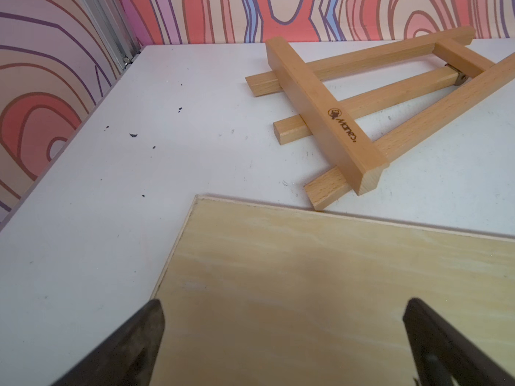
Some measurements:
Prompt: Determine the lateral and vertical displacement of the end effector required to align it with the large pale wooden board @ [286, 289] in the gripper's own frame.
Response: Right: 0.2 cm; down: 4.2 cm.

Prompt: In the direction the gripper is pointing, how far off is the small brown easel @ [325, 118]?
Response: 12.7 cm.

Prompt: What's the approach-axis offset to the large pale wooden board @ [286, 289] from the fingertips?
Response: 4.5 cm.

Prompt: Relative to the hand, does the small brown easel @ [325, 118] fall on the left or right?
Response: Right.

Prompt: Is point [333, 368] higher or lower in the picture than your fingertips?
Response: Lower.

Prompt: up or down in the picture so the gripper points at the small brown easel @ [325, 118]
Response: Up.

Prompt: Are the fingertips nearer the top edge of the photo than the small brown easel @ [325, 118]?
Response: No.

